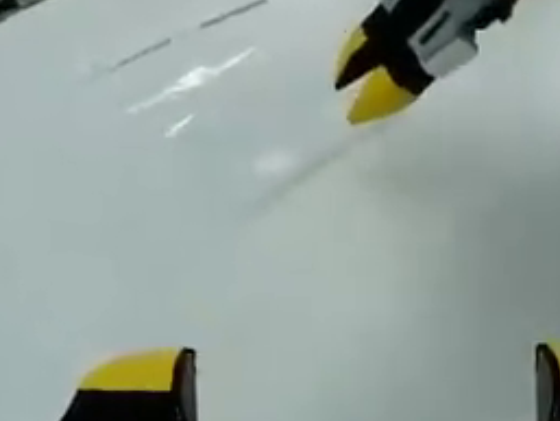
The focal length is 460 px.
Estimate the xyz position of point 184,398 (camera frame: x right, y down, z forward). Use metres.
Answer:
(-0.023, 0.043, 0.099)

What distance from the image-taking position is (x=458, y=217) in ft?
0.94

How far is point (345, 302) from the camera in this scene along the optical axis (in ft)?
0.85

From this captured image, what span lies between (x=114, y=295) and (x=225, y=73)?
0.943 feet

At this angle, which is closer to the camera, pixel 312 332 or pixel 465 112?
pixel 312 332

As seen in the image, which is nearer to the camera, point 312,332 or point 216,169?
point 312,332

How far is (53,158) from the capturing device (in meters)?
0.41

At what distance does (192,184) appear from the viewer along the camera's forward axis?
354 millimetres

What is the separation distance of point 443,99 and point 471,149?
0.253 ft

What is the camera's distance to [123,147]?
0.41 metres

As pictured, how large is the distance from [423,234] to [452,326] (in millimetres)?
69

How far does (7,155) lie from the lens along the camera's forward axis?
0.44 metres

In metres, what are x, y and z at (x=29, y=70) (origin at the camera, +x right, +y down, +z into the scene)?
(-0.391, -0.192, 0.608)

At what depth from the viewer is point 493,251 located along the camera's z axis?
0.26 metres

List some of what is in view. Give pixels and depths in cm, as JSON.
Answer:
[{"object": "broad white counter", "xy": [86, 203], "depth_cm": 35.8}]

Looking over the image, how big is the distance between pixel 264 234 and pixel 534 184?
0.19m

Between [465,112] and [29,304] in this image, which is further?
[465,112]

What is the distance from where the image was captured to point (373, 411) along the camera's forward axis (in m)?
0.21
